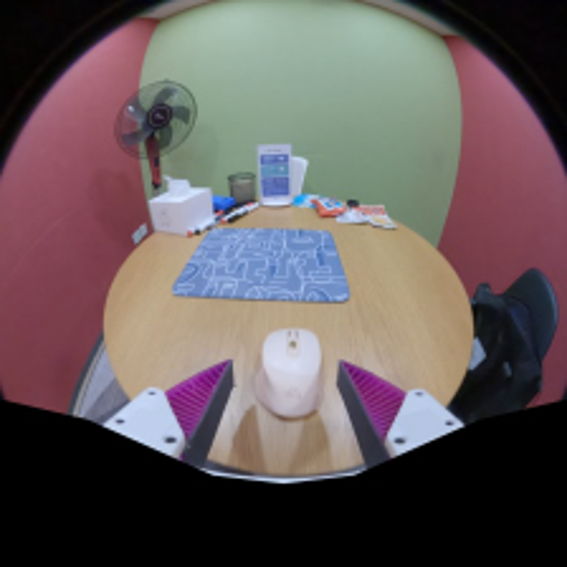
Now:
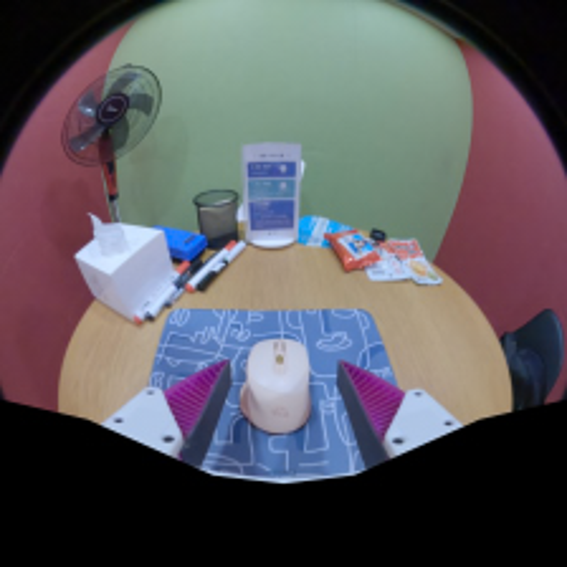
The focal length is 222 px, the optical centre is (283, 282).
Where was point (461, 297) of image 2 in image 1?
[415, 238]
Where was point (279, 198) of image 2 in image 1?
[279, 176]
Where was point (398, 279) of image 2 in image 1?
[358, 222]
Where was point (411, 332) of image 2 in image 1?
[359, 244]
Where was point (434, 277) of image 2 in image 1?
[389, 224]
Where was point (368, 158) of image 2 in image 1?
[366, 158]
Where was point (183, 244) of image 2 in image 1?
[220, 200]
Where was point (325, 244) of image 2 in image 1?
[311, 206]
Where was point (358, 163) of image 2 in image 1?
[357, 163]
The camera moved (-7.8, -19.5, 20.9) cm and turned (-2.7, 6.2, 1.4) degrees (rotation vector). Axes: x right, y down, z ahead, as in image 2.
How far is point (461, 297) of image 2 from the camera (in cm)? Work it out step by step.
Match in image 1: (415, 238)
Lens distortion: too large to triangulate
Depth ≈ 36.8 cm
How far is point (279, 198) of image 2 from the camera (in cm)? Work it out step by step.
Match in image 1: (279, 176)
Lens distortion: too large to triangulate
Depth ≈ 39.3 cm
